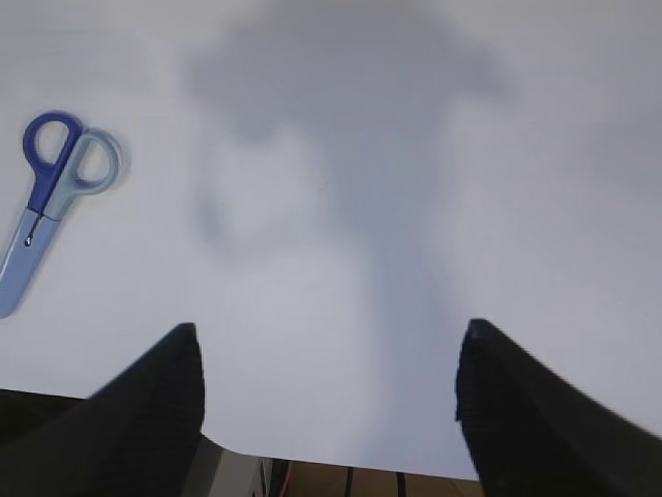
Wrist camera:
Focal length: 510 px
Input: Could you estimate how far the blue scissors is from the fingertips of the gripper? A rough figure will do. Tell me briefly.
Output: 224 mm in a straight line.
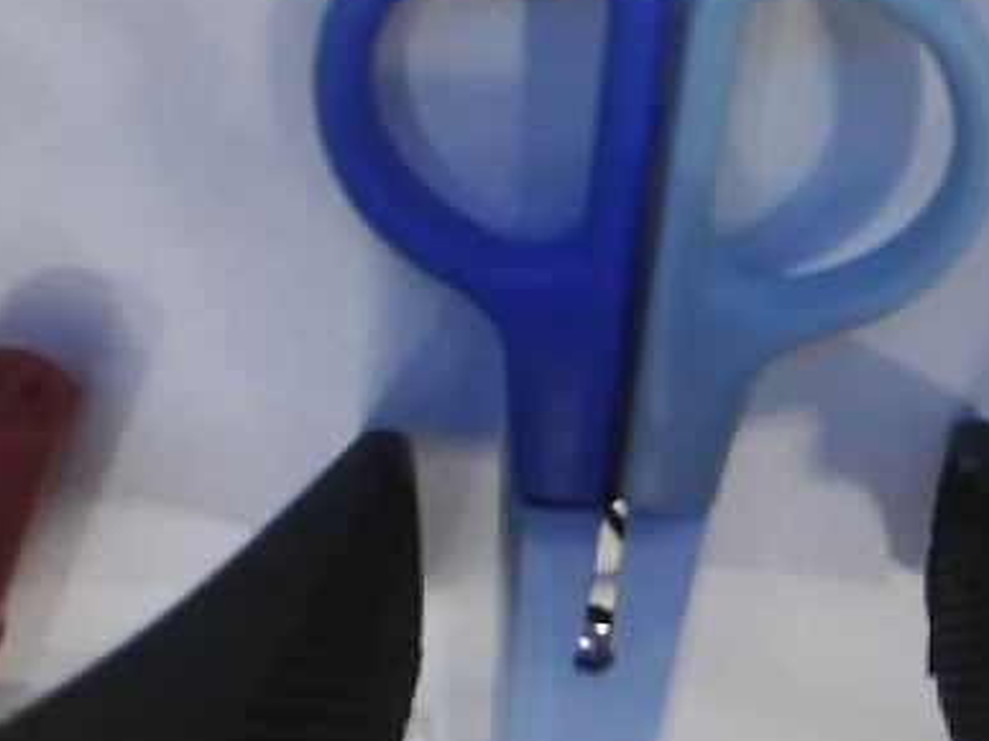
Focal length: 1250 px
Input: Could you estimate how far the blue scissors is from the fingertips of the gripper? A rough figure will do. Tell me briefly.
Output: 20 mm in a straight line.
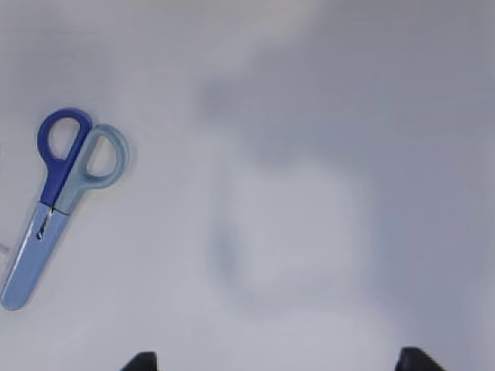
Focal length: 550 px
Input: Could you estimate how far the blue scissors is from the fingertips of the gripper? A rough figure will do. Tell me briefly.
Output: 233 mm in a straight line.
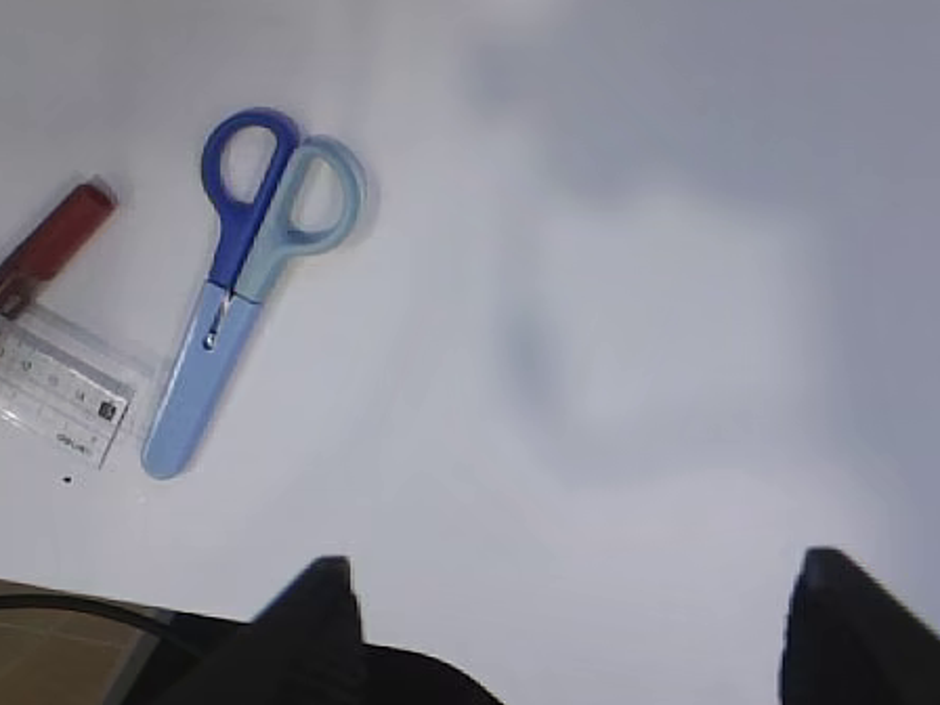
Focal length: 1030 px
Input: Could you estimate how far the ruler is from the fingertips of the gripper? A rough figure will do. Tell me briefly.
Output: 284 mm in a straight line.
